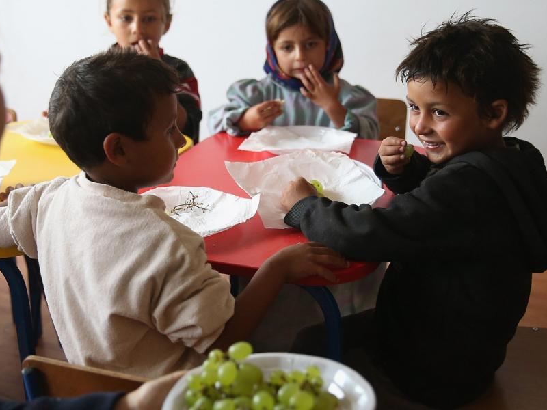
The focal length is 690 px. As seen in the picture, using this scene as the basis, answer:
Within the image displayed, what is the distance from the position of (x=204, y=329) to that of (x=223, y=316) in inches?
1.5

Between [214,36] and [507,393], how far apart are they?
2378mm

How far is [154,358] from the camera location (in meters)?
1.15

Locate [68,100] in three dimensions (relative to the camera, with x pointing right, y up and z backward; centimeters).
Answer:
(-35, 18, -119)

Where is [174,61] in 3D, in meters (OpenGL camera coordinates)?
(-0.36, 0.52, -2.52)

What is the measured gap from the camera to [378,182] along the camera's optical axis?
67.9 inches

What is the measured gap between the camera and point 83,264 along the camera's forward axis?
1114 millimetres

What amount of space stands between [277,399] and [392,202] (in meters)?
0.76

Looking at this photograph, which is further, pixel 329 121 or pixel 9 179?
pixel 329 121

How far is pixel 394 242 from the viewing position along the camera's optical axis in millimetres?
1274

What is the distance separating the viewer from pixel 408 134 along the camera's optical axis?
3.12 meters

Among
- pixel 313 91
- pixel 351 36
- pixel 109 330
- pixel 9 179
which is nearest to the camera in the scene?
pixel 109 330

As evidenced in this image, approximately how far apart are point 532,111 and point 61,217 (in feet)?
7.52

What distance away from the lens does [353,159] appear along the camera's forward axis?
192 cm

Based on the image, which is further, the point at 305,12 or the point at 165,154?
the point at 305,12

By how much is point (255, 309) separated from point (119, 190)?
0.31 meters

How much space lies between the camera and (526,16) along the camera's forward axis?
2802 millimetres

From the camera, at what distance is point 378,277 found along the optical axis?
83.0 inches

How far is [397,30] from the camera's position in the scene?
9.84 ft

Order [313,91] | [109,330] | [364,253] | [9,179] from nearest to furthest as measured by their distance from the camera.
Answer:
[109,330], [364,253], [9,179], [313,91]

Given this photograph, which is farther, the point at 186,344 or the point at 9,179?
the point at 9,179

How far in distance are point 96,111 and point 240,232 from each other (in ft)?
1.36

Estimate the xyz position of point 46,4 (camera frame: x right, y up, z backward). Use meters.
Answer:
(-1.17, 1.04, -3.56)
